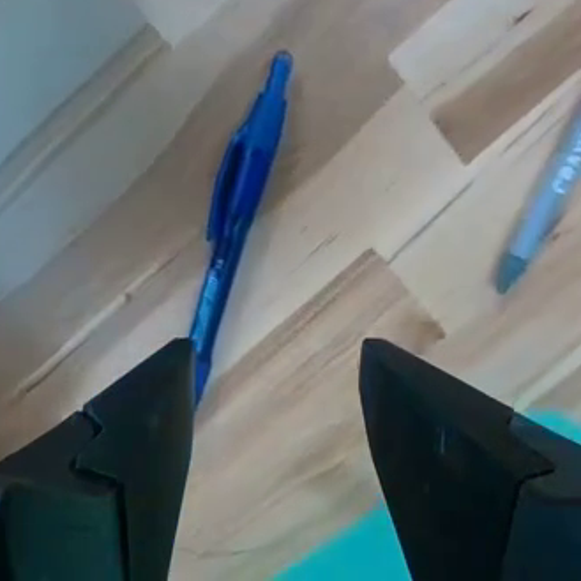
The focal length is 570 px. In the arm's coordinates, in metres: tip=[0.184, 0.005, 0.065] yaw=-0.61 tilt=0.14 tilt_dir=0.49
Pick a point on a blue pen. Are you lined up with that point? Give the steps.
Blue pen: at (235, 193)
Going straight down, the gripper lands at: (250, 271)
Gap right in the image ≈ -0.005 m
Gap up in the image ≈ 0.026 m
Image right, in the arm's axes = (cos(yaw), sin(yaw)) = (cos(-0.61), sin(-0.61)) = (0.820, -0.573)
Image up, in the arm's axes = (-sin(yaw), cos(yaw)) = (0.573, 0.820)
Move = gap right * image right + gap up * image up = -0.005 * (0.820, -0.573) + 0.026 * (0.573, 0.820) = (0.011, 0.024) m
New position = tip + move = (0.184, 0.005) + (0.011, 0.024) = (0.195, 0.029) m
Length of the move = sqrt(0.011^2 + 0.024^2) = 0.026 m
Lined up (within 0.02 m)? 0.026 >= 0.02, so no
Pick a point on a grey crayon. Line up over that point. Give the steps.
Grey crayon: at (562, 168)
Going straight down, the gripper lands at: (250, 271)
Gap right in the image ≈ 0.102 m
Gap up in the image ≈ 0.034 m
Image right, in the arm's axes = (cos(yaw), sin(yaw)) = (cos(-0.61), sin(-0.61)) = (0.820, -0.573)
Image up, in the arm's axes = (-sin(yaw), cos(yaw)) = (0.573, 0.820)
Move = gap right * image right + gap up * image up = 0.102 * (0.820, -0.573) + 0.034 * (0.573, 0.820) = (0.103, -0.031) m
New position = tip + move = (0.184, 0.005) + (0.103, -0.031) = (0.287, -0.026) m
Length of the move = sqrt(0.103^2 + (-0.031)^2) = 0.108 m
Lined up before moving (within 0.02 m)? 0.108 >= 0.02, so no
